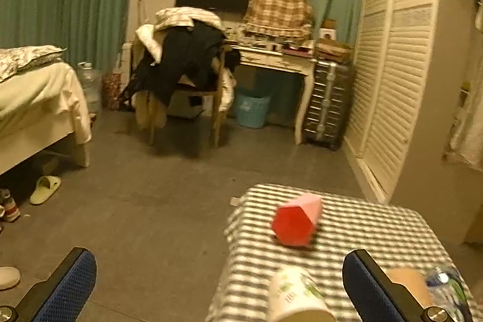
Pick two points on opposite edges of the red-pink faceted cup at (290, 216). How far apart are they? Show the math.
Actual size ≈ 6.2 cm
Opposite edges: (275, 212), (316, 225)
Size in the image = √((316 - 275)² + (225 - 212)²) = 43 px
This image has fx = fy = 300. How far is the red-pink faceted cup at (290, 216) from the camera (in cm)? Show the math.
Depth = focal length · actual size / size in the image = 300 · 6.2 / 43 = 43.3 cm
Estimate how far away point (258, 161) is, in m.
1.974
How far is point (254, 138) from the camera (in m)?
2.388
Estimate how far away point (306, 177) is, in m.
1.848
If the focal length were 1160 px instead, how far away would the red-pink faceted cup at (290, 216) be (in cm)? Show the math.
Depth = focal length · actual size / size in the image = 1160 · 6.2 / 43 = 167.3 cm
